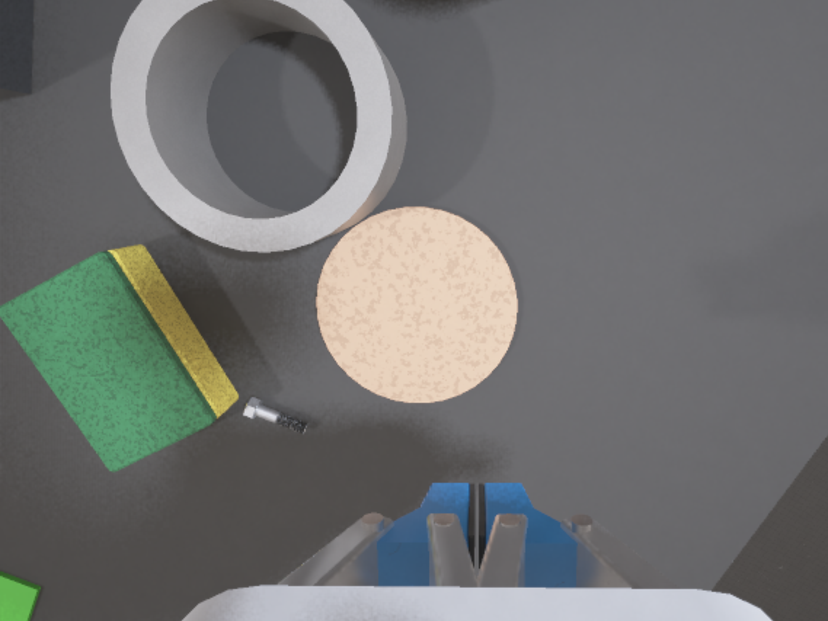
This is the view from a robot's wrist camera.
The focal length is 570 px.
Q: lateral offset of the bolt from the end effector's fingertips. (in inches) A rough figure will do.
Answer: 4 inches left
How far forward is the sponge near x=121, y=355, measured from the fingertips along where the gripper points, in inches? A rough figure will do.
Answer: 4 inches
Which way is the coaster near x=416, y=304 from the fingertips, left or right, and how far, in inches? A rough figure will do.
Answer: 1 inch left
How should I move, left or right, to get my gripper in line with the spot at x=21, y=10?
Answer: left
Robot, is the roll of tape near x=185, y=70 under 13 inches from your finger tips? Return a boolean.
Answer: true
